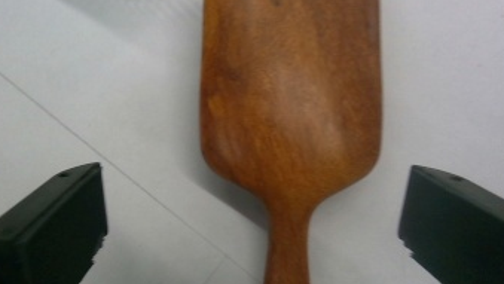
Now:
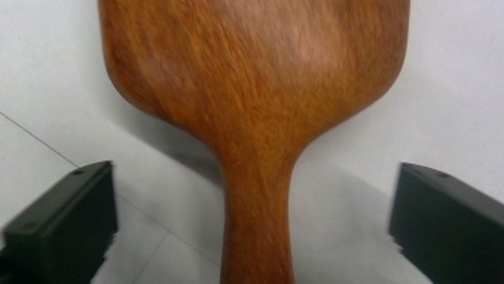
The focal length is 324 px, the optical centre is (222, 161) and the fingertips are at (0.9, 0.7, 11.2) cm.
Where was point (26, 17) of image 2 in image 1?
[139, 109]
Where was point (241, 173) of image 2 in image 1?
[280, 217]
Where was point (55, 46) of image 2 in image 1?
[156, 129]
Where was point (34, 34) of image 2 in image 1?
[144, 121]
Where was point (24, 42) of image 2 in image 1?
[137, 125]
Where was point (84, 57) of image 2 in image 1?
[174, 136]
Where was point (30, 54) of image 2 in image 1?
[140, 133]
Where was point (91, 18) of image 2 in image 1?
[183, 113]
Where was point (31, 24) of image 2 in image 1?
[143, 114]
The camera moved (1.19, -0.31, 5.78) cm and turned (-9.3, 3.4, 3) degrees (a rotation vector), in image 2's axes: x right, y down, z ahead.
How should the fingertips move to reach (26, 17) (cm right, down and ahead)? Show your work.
Match in image 1: (139, 109)
Lens distortion: small
Corrected for the turn = (139, 109) rotated by (9.3, -3.4, -3) degrees = (110, 57)
Parallax in x = 110 - 26 = 84 px
Pixels from centre = 110 - 222 = -112 px
Depth = (focal length · move right - pixels from centre · move ahead) / parallax = (324 · 1.19 - (-112) · 5.78) / 84 = (385.56 - (-647.36)) / 84 = 1032.92 / 84 = 12.3 cm
Right of the camera = (x - centre x) · depth / focal length = (26 - 222) · 12.3 / 324 = -7.4 cm
Down from the camera = (y - centre y) · depth / focal length = (17 - 161) · 12.3 / 324 = -5.5 cm
From the fingertips = (right, down, depth) - fingertips = (-7.4, -5.5, 12.3) - (0.9, 0.7, 11.2) = (-8.3, -6.2, 1.1) cm
Between the fingers? no
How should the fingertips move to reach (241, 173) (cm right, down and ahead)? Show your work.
Match in image 1: (280, 217)
Lens distortion: small
Corrected for the turn = (280, 217) rotated by (9.3, -3.4, -3) degrees = (261, 161)
Parallax in x = 261 - 241 = 20 px
Pixels from centre = 261 - 222 = 39 px
Depth = (focal length · move right - pixels from centre · move ahead) / parallax = (324 · 1.19 - 39 · 5.78) / 20 = (385.56 - 225.42) / 20 = 160.14 / 20 = 8.0 cm
Right of the camera = (x - centre x) · depth / focal length = (241 - 222) · 8.0 / 324 = 0.5 cm
Down from the camera = (y - centre y) · depth / focal length = (173 - 161) · 8.0 / 324 = 0.3 cm
From the fingertips = (right, down, depth) - fingertips = (0.5, 0.3, 8.0) - (0.9, 0.7, 11.2) = (-0.4, -0.4, -3.2) cm
Between the fingers? maybe
